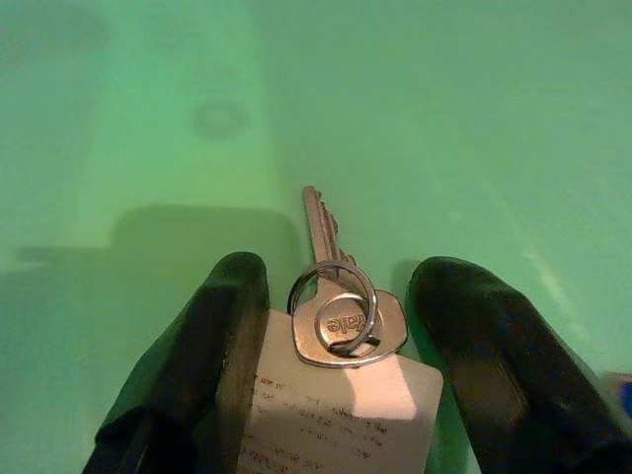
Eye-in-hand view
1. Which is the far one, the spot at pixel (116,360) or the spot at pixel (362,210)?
The spot at pixel (362,210).
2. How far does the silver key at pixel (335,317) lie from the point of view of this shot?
Roughly 0.096 m.
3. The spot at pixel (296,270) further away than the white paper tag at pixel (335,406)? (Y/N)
Y.
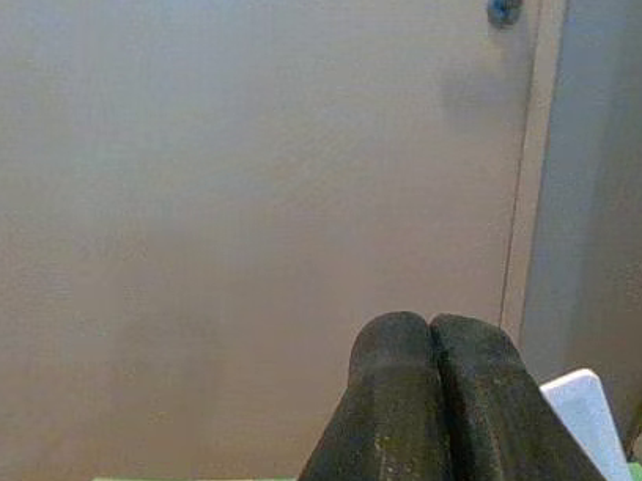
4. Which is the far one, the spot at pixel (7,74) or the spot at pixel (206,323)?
The spot at pixel (206,323).
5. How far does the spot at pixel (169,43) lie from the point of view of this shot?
Roughly 0.763 m.
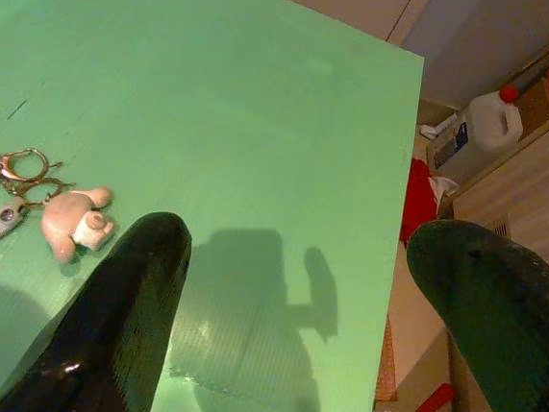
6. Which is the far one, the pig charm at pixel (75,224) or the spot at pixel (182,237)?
The pig charm at pixel (75,224).
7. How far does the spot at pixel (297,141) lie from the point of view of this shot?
Roughly 0.310 m.
